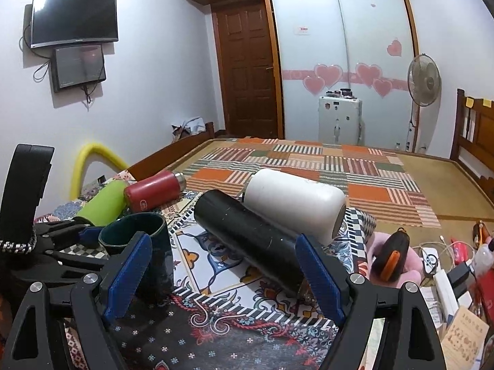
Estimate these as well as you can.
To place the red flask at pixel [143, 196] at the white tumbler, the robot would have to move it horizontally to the right in the image.
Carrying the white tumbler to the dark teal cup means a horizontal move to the left in the frame.
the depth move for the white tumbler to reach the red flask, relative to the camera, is farther
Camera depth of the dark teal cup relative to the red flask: closer.
